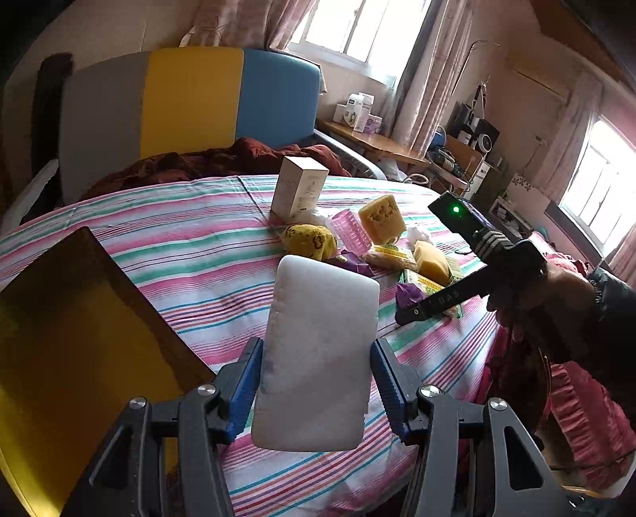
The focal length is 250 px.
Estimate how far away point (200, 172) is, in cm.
65.6
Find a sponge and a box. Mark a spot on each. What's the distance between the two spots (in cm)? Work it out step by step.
Sponge: at (431, 261), depth ≈ 36.2 cm
Box: at (301, 176), depth ≈ 32.2 cm
Difference in the image plane ≈ 23.6 cm
Depth difference = 36.2 - 32.2 = 4.0 cm
Straight-line distance = √(difference in the image plane² + depth difference²) = √(23.6² + 4.0²) = 23.9 cm
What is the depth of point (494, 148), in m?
1.841
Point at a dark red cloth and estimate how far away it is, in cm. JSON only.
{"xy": [248, 156], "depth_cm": 68.1}
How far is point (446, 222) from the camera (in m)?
0.208
